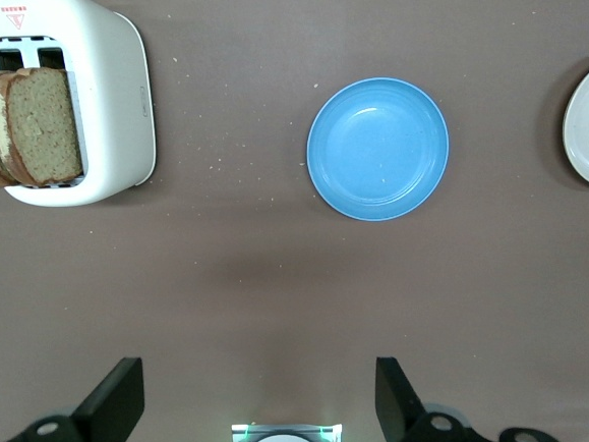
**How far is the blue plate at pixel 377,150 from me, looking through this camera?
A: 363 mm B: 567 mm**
B

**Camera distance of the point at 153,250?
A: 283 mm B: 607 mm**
B

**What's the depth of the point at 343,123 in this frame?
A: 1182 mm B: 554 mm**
B

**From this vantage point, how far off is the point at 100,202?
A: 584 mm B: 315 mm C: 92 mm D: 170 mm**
A

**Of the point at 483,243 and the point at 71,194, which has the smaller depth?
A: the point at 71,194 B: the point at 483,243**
A

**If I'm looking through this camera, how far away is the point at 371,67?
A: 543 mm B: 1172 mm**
A

